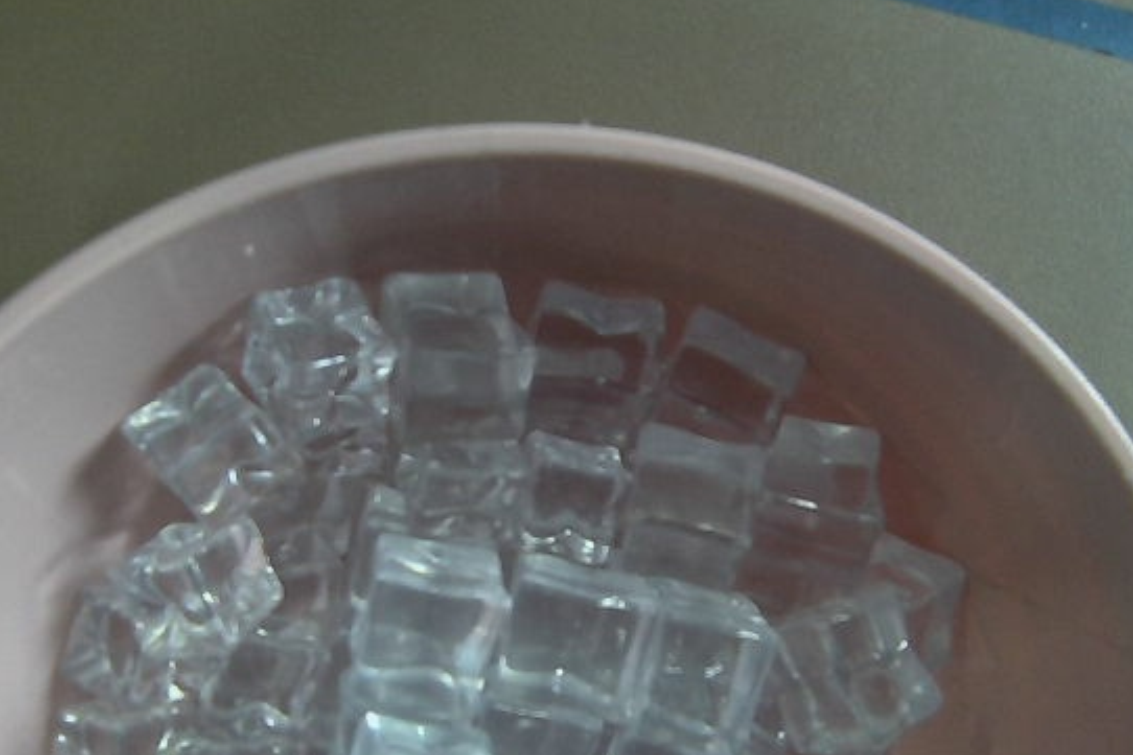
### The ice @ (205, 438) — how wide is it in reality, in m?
0.020 metres

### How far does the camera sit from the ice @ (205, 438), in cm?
16.1 centimetres

